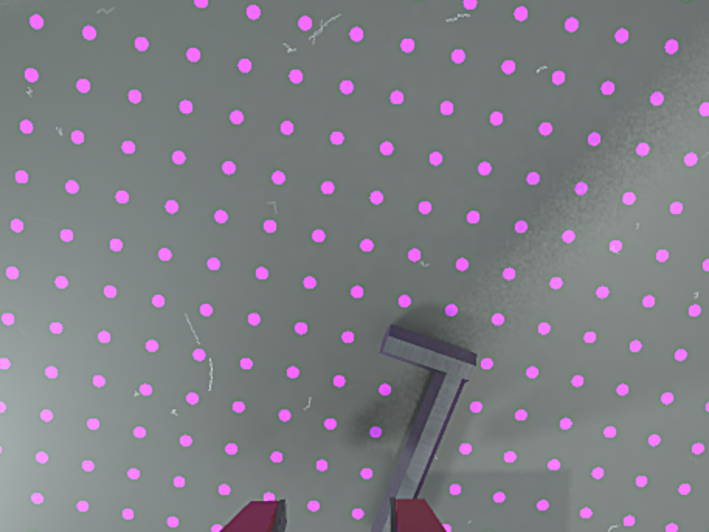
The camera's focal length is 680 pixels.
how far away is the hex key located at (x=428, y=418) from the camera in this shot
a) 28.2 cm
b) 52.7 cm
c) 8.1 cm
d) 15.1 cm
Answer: d
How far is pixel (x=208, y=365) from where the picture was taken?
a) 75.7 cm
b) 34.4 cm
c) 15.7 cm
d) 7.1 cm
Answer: c
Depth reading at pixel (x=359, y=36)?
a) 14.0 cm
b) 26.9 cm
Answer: a
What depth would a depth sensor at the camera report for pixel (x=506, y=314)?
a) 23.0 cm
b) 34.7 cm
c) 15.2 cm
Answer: c
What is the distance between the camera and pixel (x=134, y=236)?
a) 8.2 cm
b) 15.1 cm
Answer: b
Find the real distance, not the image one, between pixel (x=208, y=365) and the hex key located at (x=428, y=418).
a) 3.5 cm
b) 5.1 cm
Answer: b
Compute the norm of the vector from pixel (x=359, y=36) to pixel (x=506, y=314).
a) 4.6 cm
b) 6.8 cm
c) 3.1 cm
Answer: b
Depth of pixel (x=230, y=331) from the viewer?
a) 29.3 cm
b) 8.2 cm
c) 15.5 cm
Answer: c
